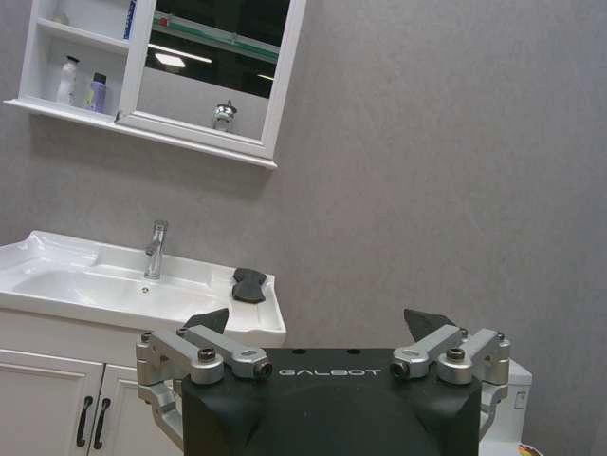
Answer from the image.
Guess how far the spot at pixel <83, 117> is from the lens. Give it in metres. 1.06 metres.
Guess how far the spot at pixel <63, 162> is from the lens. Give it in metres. 1.16 metres.
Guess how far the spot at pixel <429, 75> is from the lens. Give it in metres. 1.29 metres.
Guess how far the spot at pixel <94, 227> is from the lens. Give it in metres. 1.20 metres.
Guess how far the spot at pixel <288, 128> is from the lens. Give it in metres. 1.25 metres.
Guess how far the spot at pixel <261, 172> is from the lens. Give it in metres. 1.25 metres.
